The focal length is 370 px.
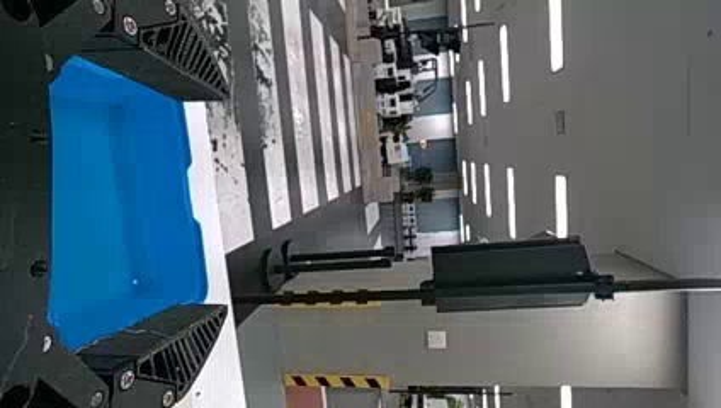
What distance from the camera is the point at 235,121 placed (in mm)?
2355

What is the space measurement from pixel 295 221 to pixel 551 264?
2.180 m

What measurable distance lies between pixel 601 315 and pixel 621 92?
1750mm

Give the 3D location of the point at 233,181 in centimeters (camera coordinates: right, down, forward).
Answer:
(-78.6, -13.4, 227.4)

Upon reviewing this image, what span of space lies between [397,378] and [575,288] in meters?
1.488

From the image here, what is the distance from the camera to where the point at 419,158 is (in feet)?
37.337

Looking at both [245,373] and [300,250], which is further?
[300,250]

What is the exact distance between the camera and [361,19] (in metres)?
6.760

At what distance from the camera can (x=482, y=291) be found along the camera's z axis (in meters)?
1.697

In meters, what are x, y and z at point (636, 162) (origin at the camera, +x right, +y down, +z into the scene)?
(2.050, -0.301, 2.709)

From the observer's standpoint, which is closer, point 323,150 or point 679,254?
point 679,254

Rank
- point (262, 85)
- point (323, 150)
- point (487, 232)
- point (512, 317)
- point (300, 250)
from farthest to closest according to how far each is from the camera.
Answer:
point (487, 232) > point (323, 150) > point (300, 250) > point (262, 85) > point (512, 317)

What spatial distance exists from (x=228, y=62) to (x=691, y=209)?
2.960 m

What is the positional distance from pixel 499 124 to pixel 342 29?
333.4 centimetres

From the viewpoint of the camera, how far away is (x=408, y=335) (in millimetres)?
2573

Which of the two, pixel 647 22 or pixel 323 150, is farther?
pixel 323 150

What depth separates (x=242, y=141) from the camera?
7.951 feet

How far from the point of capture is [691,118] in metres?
2.149

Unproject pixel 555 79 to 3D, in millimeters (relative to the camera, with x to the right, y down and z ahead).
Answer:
(2223, -1418, 4182)

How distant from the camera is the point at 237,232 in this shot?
2.281 m

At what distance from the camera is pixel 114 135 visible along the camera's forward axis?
0.492 meters

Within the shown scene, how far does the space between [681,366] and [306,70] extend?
12.883ft

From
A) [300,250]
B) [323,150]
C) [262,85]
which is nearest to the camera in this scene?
[262,85]
